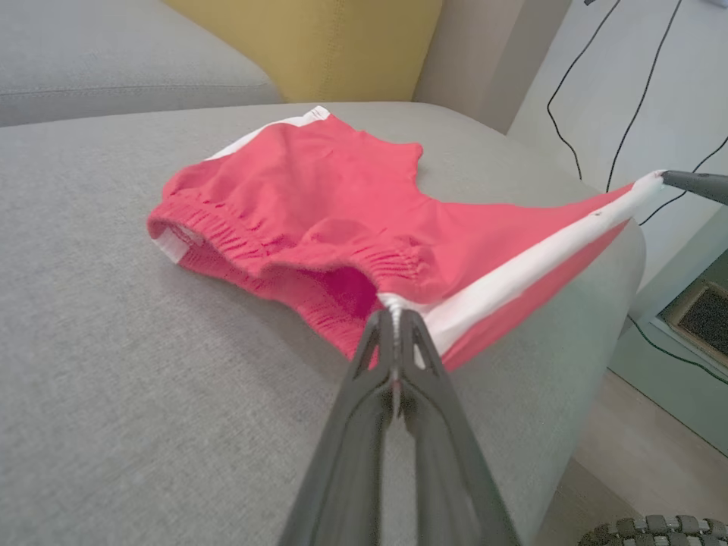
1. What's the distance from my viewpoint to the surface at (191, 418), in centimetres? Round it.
17 centimetres.
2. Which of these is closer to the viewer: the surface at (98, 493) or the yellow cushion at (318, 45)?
The surface at (98, 493).
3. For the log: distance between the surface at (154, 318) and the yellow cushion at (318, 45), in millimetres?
633 millimetres.
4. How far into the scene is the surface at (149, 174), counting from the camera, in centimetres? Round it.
30 centimetres.
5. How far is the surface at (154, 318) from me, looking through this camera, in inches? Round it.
8 inches.
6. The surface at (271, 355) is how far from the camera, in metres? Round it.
0.21 metres.
